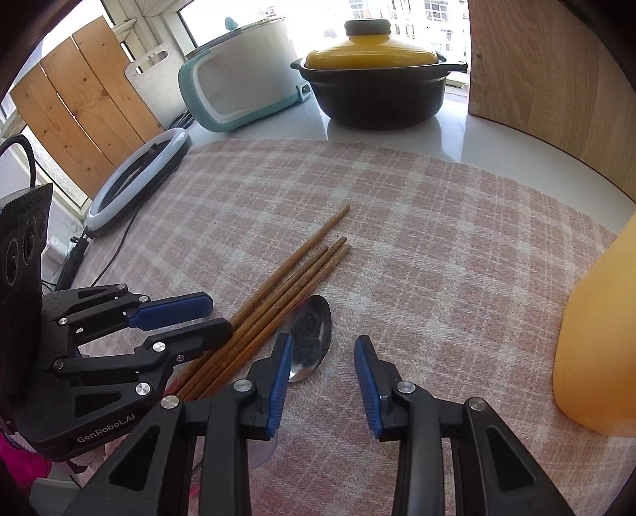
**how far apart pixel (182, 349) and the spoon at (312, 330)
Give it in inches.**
2.8 inches.

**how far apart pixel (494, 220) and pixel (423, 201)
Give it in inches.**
2.2 inches.

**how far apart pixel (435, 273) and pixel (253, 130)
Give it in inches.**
11.7 inches.

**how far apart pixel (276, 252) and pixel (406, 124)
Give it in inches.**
7.4 inches.

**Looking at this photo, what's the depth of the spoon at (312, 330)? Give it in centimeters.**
12.9 centimeters.

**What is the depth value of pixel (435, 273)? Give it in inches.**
5.3 inches.

